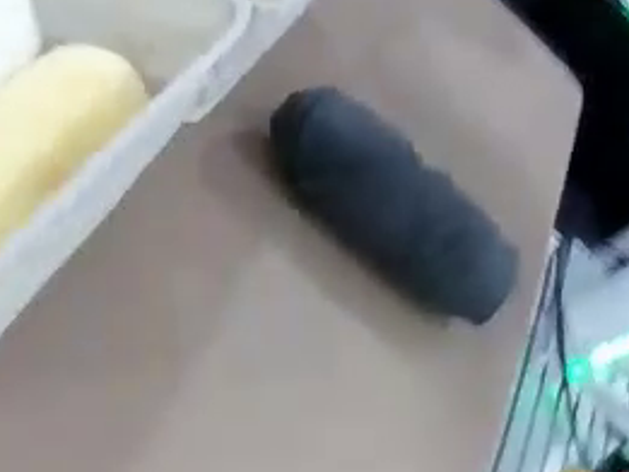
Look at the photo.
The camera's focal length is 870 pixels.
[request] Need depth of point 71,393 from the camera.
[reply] Looks like 17.4 in.
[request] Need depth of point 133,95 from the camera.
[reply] Looks like 19.1 in.
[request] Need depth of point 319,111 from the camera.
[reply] Looks like 23.5 in.
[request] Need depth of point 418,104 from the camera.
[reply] Looks like 31.5 in.
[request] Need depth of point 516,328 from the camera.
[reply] Looks like 28.1 in.
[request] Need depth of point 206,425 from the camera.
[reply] Looks like 19.0 in.
